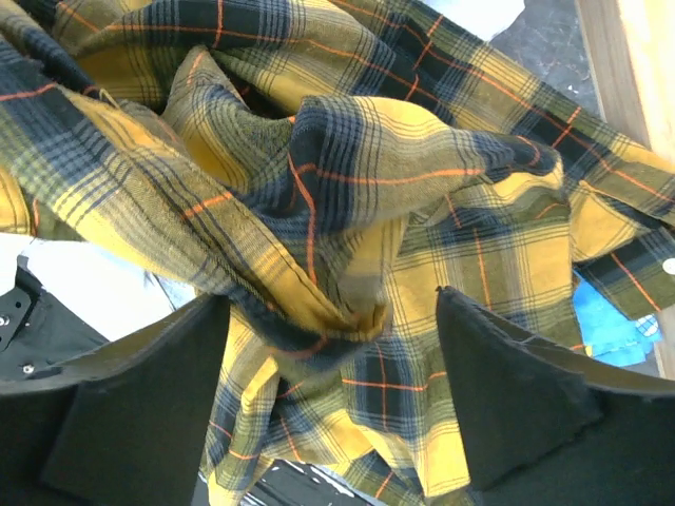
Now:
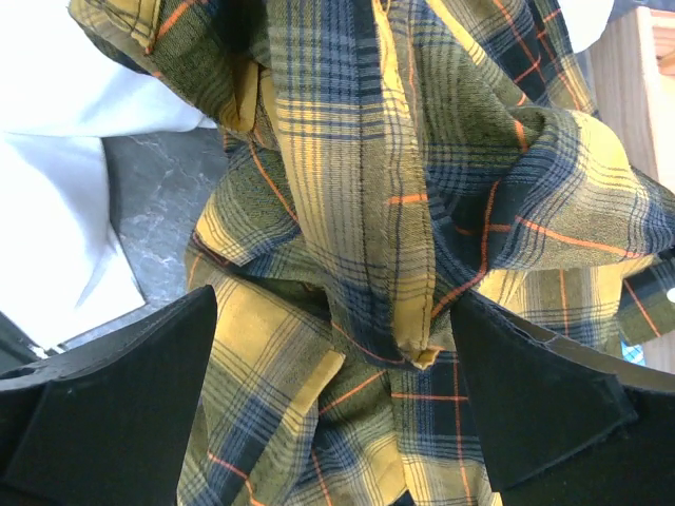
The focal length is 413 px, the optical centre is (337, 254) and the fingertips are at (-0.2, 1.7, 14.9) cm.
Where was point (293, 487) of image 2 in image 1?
[265, 444]
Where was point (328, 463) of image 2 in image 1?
[292, 428]
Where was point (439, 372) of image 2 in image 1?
[371, 365]
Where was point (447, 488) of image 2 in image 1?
[401, 451]
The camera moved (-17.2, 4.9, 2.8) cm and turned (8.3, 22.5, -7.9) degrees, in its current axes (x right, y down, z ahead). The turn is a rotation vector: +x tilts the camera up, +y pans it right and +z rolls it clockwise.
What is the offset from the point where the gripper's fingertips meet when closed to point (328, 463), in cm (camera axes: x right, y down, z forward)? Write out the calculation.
Match in image 1: (292, 428)
Lens distortion: small
Without the rotation = (292, 428) rotated by (-8.3, -22.5, 7.9) degrees = (62, 516)
Shift in x = 62 - 328 = -266 px
Pixels from centre = 62 - 337 = -275 px
Depth = (focal length * move right - pixels from centre * move ahead) / shift = (413 * (-17.2) - (-275) * 2.8) / (-266) = (-7103.6 - (-770)) / (-266) = -6333.6 / (-266) = 23.8 cm
Right of the camera: about -0.5 cm
Down from the camera: about 12.2 cm
Offset = (right, down, depth) - fingertips = (-0.5, 12.2, 23.8) - (-0.2, 1.7, 14.9) = (-0.3, 10.5, 8.9) cm
Would closing now pinch that exact spot? no
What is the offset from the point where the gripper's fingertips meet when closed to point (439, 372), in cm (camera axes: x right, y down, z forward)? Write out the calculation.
Match in image 1: (371, 365)
Lens distortion: small
Without the rotation = (371, 365) rotated by (-8.3, -22.5, 7.9) degrees = (180, 433)
Shift in x = 180 - 439 = -259 px
Pixels from centre = 180 - 337 = -157 px
Depth = (focal length * move right - pixels from centre * move ahead) / shift = (413 * (-17.2) - (-157) * 2.8) / (-259) = (-7103.6 - (-439.6)) / (-259) = -6664 / (-259) = 25.7 cm
Right of the camera = (x - centre x) * depth / focal length = (439 - 337) * 25.7 / 413 = 6.3 cm
Down from the camera = (y - centre y) * depth / focal length = (372 - 254) * 25.7 / 413 = 7.3 cm
Offset = (right, down, depth) - fingertips = (6.3, 7.3, 25.7) - (-0.2, 1.7, 14.9) = (6.5, 5.6, 10.8) cm
Would closing now pinch that exact spot? no
